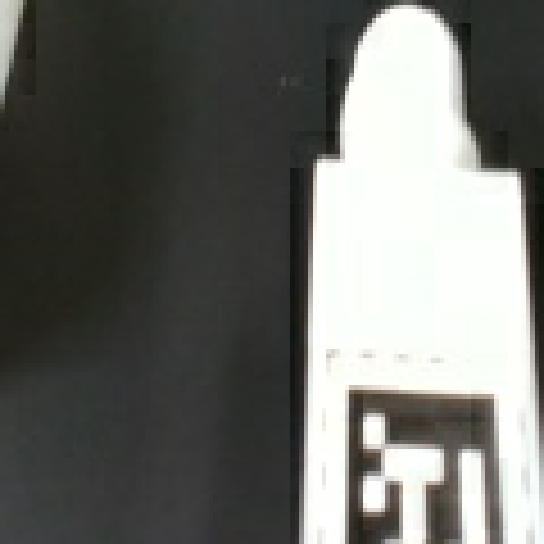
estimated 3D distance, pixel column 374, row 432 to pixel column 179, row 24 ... 8.9 cm
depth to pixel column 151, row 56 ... 15.7 cm
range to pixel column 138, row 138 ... 14.9 cm
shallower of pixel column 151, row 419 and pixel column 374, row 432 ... pixel column 374, row 432
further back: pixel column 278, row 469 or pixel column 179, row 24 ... pixel column 179, row 24
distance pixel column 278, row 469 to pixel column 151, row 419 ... 2.3 cm
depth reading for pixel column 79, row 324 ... 13.4 cm
